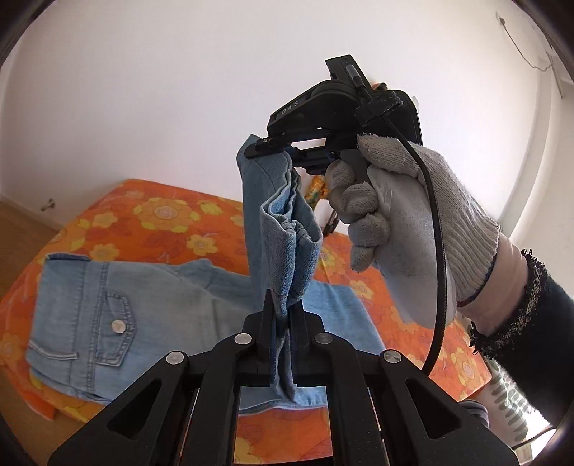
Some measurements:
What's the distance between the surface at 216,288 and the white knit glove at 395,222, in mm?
279 mm.
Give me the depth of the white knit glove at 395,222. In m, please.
0.115 m.
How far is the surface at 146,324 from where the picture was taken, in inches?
8.6 in.
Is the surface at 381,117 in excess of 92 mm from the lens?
Yes.
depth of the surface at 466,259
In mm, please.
86 mm.
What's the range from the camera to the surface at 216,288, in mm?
322 mm.
